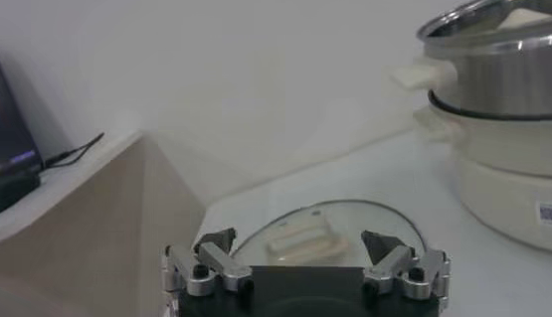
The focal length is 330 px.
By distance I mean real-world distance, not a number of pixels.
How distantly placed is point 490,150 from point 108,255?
80.6 cm

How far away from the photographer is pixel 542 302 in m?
0.270

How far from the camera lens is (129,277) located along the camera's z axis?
0.809m

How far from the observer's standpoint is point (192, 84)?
63.3cm

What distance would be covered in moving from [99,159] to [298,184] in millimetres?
345

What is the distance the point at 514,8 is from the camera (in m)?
0.386

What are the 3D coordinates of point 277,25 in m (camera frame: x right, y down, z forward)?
(0.004, -0.239, 0.585)

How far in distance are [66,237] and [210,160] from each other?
395 millimetres

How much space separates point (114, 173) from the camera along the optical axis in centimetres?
70.4

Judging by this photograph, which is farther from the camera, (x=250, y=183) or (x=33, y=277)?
(x=33, y=277)

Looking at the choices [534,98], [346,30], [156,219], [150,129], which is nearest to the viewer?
[534,98]

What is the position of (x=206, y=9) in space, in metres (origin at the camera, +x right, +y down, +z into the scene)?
(-0.124, -0.265, 0.582)

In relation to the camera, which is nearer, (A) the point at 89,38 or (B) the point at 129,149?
(A) the point at 89,38

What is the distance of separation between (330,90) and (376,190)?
0.219 metres

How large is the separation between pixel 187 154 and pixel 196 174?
0.048 m

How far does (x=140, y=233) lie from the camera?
0.764m

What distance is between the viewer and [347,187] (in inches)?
21.78

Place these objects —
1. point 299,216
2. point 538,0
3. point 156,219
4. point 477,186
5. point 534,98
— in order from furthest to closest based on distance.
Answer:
point 156,219 → point 299,216 → point 538,0 → point 477,186 → point 534,98

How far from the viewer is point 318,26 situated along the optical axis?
582mm

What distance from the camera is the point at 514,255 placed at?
31.7cm

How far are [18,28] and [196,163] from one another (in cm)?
40.4

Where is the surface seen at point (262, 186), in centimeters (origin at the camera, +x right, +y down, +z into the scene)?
(-2.9, 5.8, 68.7)
